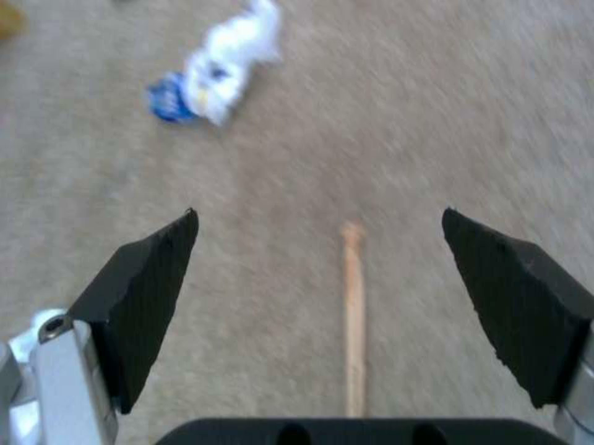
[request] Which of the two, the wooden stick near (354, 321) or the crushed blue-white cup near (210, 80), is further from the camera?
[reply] the crushed blue-white cup
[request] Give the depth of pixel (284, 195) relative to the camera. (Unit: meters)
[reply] approximately 0.334m
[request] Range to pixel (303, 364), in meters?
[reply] approximately 0.301m
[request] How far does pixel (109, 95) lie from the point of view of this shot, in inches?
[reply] approximately 17.5in
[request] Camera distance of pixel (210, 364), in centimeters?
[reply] approximately 33.2cm
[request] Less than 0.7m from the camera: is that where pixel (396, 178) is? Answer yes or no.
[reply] yes
